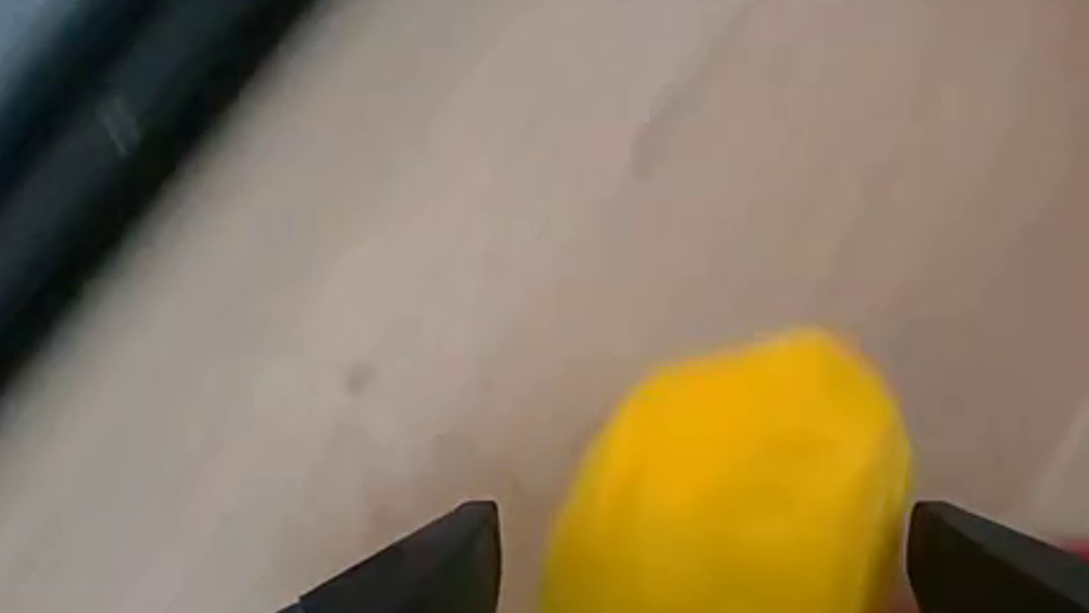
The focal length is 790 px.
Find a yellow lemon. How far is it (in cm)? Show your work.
Position in the image: (723, 543)
Edges: (565, 507), (870, 609)
Span in the image = √((870 - 565)² + (609 - 507)²) = 322 px
Actual span ≈ 4.2 cm
Depth = focal length · actual span / span in the image = 790 · 4.2 / 322 = 10.3 cm
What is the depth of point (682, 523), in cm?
9.8
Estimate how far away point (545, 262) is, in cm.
13.9
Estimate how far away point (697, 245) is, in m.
0.14
